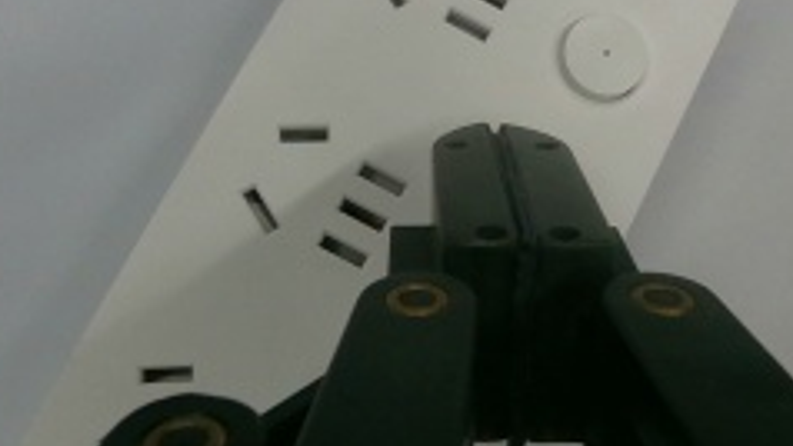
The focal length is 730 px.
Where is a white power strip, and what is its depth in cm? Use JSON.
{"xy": [471, 71], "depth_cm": 12.0}
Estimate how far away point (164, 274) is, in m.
0.111
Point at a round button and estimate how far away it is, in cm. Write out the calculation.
Location: (604, 58)
Edges: (561, 58), (648, 58)
Size in pixels = 648 - 561 = 87 px
Physical size ≈ 1.5 cm
Depth = focal length * physical size / size in pixels = 730 * 1.5 / 87 = 12.6 cm
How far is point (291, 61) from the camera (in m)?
0.117
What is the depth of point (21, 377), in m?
0.136
